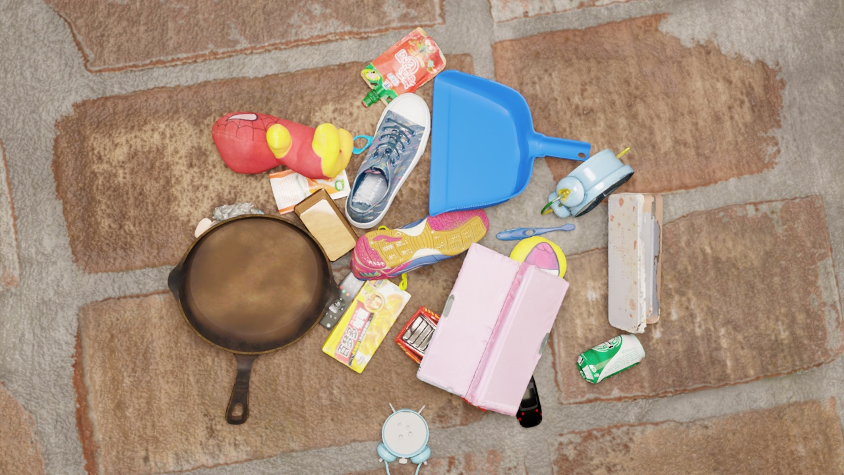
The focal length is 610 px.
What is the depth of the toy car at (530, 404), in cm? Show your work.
Edges: (530, 378), (539, 423)
Actual span: about 7.5 cm
Span in pixels = sqrt((539 - 530)^2 + (423 - 378)^2) = 46 px
Depth = focal length * actual span / span in pixels = 610 * 7.5 / 46 = 99.5 cm
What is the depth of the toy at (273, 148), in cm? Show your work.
Edges: (213, 140), (353, 149)
Actual span: about 21.7 cm
Span in pixels = sqrt((353 - 213)^2 + (149 - 140)^2) = 140 px
Depth = focal length * actual span / span in pixels = 610 * 21.7 / 140 = 94.5 cm
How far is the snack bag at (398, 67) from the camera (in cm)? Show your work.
Edges: (362, 102), (437, 45)
Actual span: about 15.7 cm
Span in pixels = sqrt((437 - 362)^2 + (102 - 45)^2) = 94 px
Depth = focal length * actual span / span in pixels = 610 * 15.7 / 94 = 101.9 cm
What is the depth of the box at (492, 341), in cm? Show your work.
Edges: (524, 263), (468, 402)
Actual span: about 23.0 cm
Span in pixels = sqrt((524 - 468)^2 + (402 - 263)^2) = 150 px
Depth = focal length * actual span / span in pixels = 610 * 23.0 / 150 = 93.5 cm
